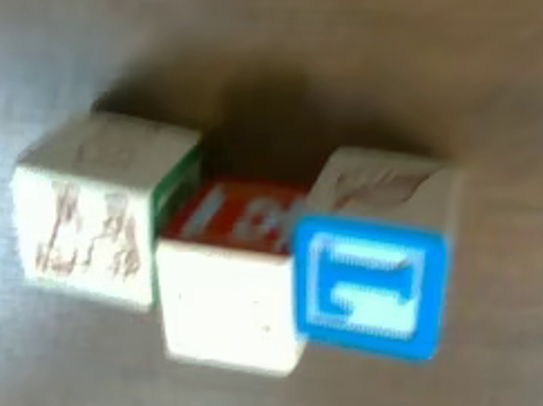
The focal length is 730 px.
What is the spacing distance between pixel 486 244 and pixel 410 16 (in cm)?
5.6

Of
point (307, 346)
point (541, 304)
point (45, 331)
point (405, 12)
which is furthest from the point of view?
point (45, 331)

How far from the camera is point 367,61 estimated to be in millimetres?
151

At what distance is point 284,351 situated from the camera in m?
0.16

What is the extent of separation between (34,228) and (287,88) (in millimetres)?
61

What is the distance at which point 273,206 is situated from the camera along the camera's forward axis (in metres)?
0.16

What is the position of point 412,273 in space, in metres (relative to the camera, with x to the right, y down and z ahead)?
(0.027, 0.013, 0.138)

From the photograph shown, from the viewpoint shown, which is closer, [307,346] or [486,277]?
[486,277]

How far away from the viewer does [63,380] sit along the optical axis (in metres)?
0.23

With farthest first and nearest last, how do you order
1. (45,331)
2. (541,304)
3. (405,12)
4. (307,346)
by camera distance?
1. (45,331)
2. (307,346)
3. (541,304)
4. (405,12)

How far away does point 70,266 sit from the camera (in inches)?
6.43

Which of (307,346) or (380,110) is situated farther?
(307,346)

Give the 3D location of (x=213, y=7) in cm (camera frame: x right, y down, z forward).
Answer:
(-1.2, -4.2, 15.6)

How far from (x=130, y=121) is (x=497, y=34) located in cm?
8.7

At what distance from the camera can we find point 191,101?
0.554 feet

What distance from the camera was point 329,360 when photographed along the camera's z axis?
19.6cm

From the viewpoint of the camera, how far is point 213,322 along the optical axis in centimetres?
15.9

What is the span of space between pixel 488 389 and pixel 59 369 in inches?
5.02

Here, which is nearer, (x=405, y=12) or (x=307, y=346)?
(x=405, y=12)

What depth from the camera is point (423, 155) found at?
158 mm

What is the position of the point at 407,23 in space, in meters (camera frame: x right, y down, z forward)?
(0.028, -0.037, 0.145)
